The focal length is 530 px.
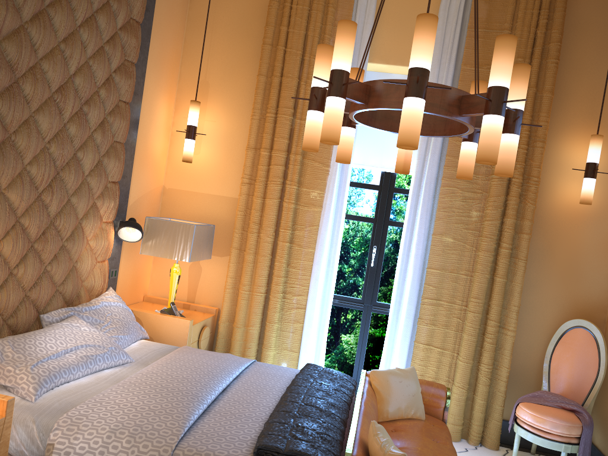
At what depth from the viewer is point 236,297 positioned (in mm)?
4586

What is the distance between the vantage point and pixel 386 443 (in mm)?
2389

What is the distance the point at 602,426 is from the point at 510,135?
2.78m

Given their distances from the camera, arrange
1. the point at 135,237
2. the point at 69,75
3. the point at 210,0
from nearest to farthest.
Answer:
the point at 69,75
the point at 135,237
the point at 210,0

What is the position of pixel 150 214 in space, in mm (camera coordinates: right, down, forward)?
(-1361, -222, 4668)

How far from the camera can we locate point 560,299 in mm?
4292

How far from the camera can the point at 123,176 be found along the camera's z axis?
13.1 ft

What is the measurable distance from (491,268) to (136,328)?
2749 millimetres

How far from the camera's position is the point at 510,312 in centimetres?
418

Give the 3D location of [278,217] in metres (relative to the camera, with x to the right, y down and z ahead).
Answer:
(-0.22, -0.19, 4.52)

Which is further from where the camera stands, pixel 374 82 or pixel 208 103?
pixel 208 103

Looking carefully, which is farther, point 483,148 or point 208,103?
point 208,103

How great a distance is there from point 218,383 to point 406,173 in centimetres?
163

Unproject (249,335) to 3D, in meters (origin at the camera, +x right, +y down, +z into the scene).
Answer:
(-0.47, 0.82, 4.49)

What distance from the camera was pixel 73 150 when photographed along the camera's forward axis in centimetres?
330

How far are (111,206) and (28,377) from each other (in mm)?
1526

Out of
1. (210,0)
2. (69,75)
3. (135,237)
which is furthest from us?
(210,0)

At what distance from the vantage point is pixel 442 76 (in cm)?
430

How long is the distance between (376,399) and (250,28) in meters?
3.32

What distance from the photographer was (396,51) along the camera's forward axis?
4473 millimetres

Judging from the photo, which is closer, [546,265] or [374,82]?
[374,82]

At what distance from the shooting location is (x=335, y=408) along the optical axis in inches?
115

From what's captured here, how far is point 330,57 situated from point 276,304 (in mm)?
2346
